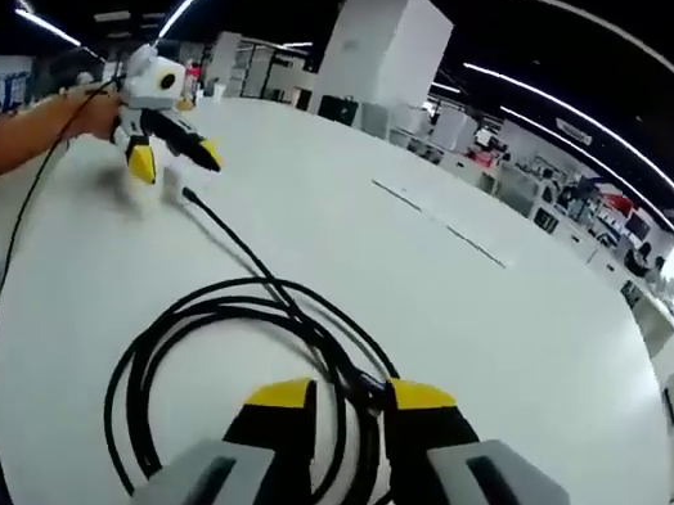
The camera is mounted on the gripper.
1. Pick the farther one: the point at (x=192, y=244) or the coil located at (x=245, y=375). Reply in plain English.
I'd go with the point at (x=192, y=244).
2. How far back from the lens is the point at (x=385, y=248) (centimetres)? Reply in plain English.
Roughly 29.9 cm from the viewpoint.
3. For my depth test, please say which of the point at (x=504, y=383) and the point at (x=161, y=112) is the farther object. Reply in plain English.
The point at (x=161, y=112), I'd say.
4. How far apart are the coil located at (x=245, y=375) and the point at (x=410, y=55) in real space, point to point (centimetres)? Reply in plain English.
My estimate is 350.1 cm.
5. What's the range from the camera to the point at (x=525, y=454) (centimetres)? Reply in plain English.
The point at (x=525, y=454) sits about 11.1 cm away.
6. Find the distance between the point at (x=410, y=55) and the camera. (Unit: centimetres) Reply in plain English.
Maybe 250.6 cm.
